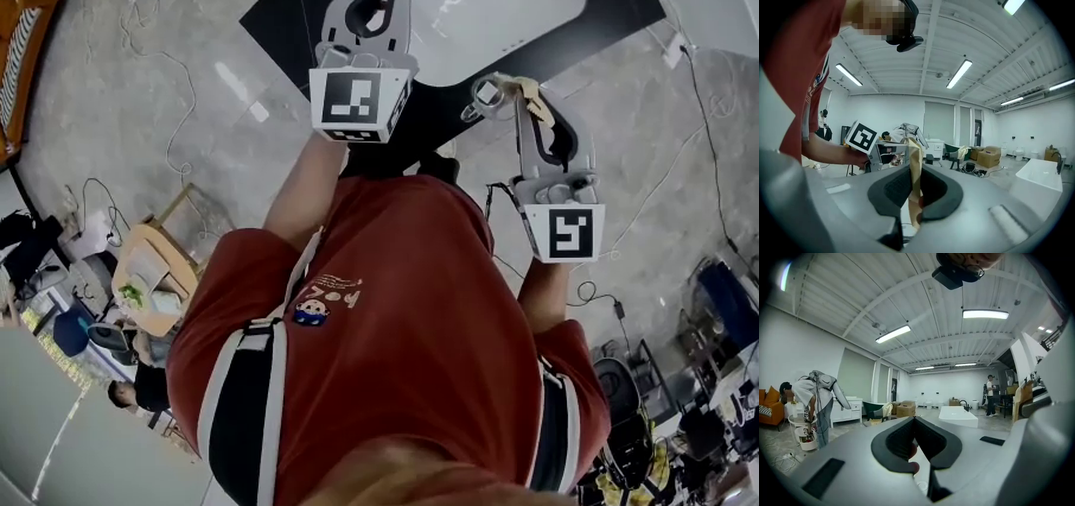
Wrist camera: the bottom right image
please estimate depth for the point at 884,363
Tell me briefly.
In this image, the depth of the point at 884,363 is roughly 382.7cm.

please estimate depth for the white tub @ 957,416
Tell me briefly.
In this image, the depth of the white tub @ 957,416 is roughly 139.0cm.

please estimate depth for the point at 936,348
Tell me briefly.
In this image, the depth of the point at 936,348 is roughly 296.9cm.

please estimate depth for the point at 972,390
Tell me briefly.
In this image, the depth of the point at 972,390 is roughly 408.4cm.

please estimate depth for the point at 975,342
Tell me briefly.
In this image, the depth of the point at 975,342 is roughly 223.8cm.

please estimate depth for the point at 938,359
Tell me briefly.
In this image, the depth of the point at 938,359 is roughly 392.6cm.

